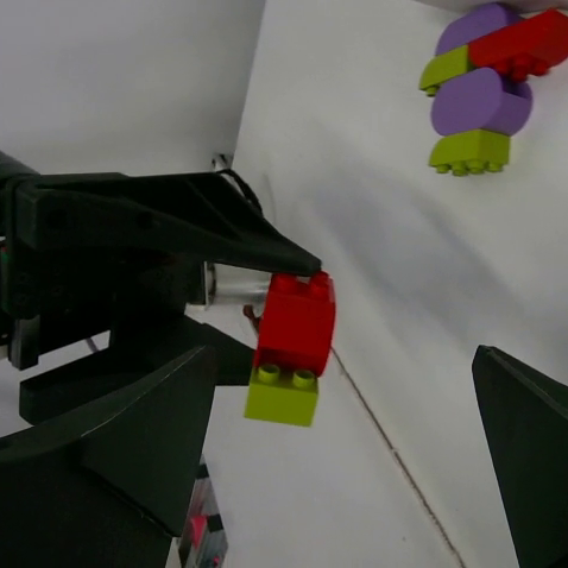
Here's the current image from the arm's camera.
Suppose the purple lego seen at (478, 99) stays put and the green lego seen at (282, 396) is blown away from it. Would the green lego seen at (282, 396) drift to the right in the photo?
no
Interpolating halfway from the purple lego seen at (478, 99) toward the green lego seen at (282, 396), is the new point to the left or right of where you started?
left
